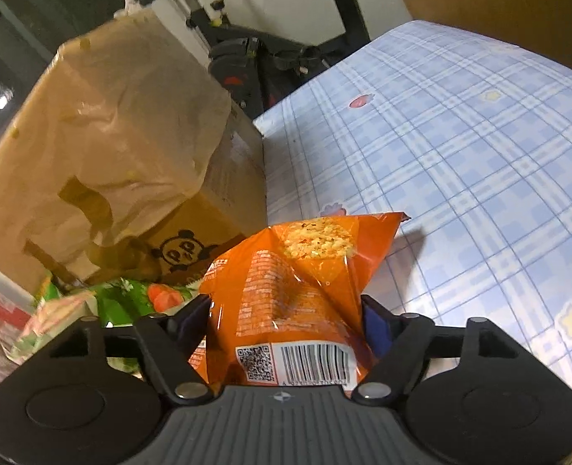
Question: The orange snack packet seen at (296, 278) from point (504, 12), distance?
Answer: That's roughly 417 millimetres.

Question: the depth at point (344, 287)?
Answer: I'd say 121 millimetres.

Question: what depth is the orange snack packet seen at (296, 278) at
Answer: The camera is 123 millimetres from the orange snack packet seen at (296, 278).

Question: Please report the distance between the lens and point (272, 249).
Answer: The camera is 131 millimetres from point (272, 249).

Question: dist point (348, 60) to point (344, 287)?
Answer: approx 412 millimetres

Question: What distance is point (504, 12) from the camera at?
Answer: Approximately 247 millimetres.

Question: what is distance of point (417, 346) to the camera
Answer: About 73 millimetres.

Question: From this vantage point, how far off is point (348, 60)?
Answer: Around 416 millimetres.

